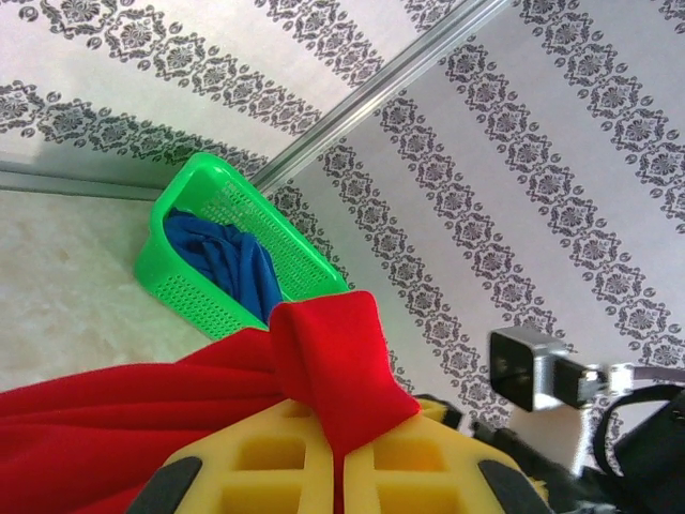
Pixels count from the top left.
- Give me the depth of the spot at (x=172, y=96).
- 0.523m.
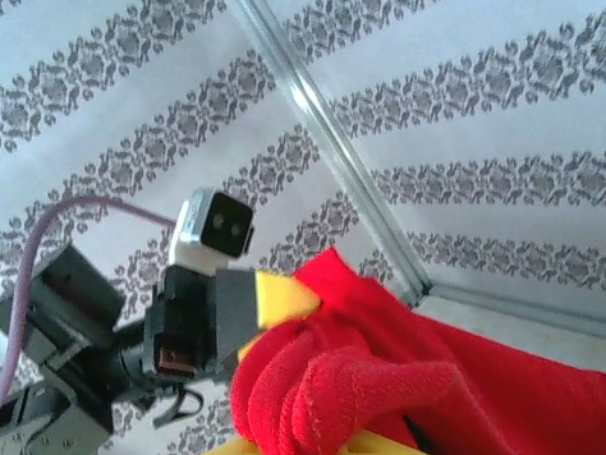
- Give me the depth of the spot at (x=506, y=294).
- 0.785m.
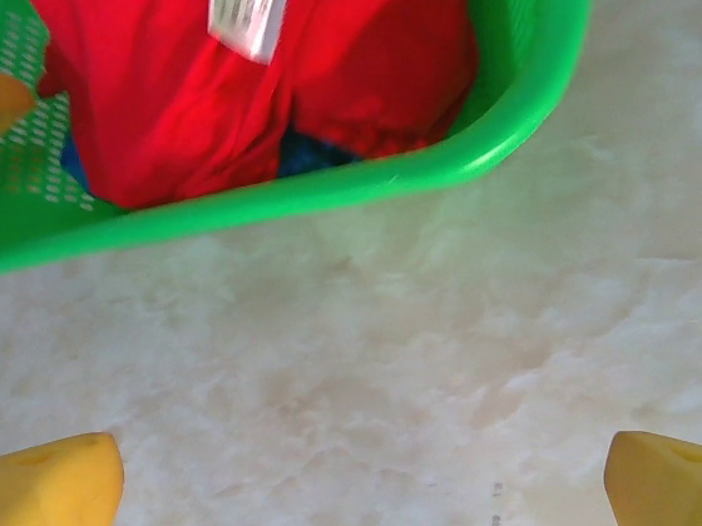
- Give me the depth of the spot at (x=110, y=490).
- 0.091m.
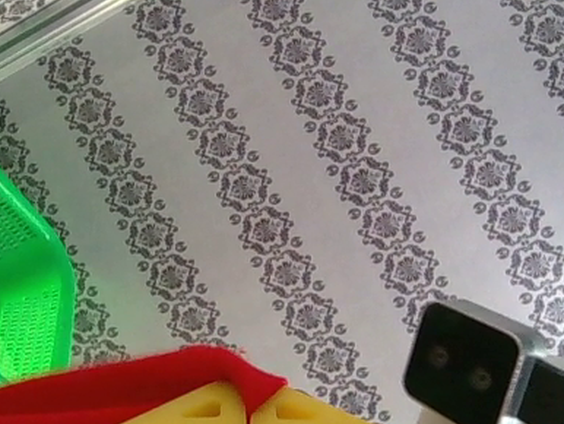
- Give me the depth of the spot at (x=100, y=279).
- 0.734m.
